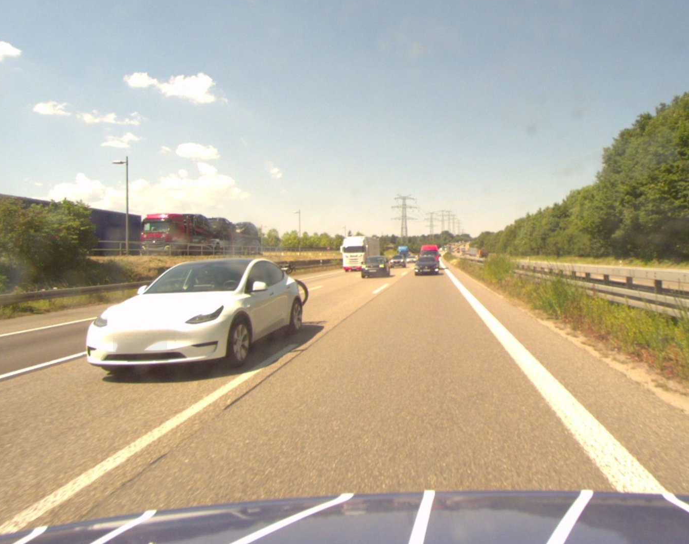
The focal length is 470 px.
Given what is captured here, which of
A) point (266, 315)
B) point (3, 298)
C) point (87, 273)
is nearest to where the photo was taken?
point (266, 315)

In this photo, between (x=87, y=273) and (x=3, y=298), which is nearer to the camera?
(x=3, y=298)

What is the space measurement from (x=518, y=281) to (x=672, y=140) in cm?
3782

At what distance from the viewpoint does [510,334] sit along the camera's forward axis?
9.05 m

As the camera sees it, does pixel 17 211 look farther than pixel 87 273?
No

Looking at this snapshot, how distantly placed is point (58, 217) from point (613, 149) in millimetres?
63189

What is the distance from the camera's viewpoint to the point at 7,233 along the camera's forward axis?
22620mm

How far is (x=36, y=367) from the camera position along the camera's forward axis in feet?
30.0

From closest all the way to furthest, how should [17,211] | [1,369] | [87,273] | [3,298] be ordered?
[1,369]
[3,298]
[17,211]
[87,273]

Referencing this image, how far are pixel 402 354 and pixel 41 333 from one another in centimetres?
1059

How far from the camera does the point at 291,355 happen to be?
8.49 meters

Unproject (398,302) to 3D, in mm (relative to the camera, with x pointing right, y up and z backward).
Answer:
(2090, -1061, -16438)

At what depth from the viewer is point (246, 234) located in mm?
53951

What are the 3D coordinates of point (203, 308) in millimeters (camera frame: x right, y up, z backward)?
(-1921, -522, -7238)

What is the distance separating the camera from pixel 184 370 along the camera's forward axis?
257 inches

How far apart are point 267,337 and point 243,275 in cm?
116

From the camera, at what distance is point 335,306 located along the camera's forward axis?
16139 mm

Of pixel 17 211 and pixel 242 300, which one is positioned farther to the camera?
pixel 17 211

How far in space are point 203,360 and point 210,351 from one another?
0.14 meters

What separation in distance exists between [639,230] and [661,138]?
15.0m

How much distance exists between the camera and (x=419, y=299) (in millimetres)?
16854

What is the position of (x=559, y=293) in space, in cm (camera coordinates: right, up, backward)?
(488, -50, -975)

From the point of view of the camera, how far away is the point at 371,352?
26.7ft
